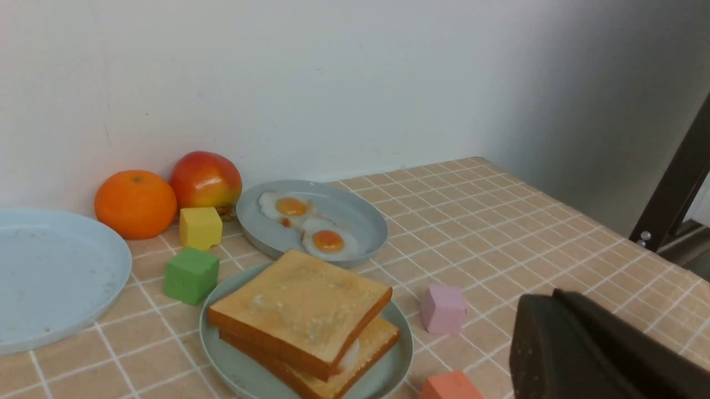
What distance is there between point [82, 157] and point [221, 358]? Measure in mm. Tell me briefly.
It comes to 263 millimeters.
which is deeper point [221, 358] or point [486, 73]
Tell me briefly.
Point [486, 73] sits farther back.
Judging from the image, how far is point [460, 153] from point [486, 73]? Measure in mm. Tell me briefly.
They're about 157 millimeters apart.
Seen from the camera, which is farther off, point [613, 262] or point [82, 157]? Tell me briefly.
Point [613, 262] sits farther back.
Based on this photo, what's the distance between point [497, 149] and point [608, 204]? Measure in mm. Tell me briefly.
Roughly 810 millimeters in a straight line.
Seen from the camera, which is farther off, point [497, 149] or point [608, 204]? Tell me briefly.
Point [608, 204], I'd say.
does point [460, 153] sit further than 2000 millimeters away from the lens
no
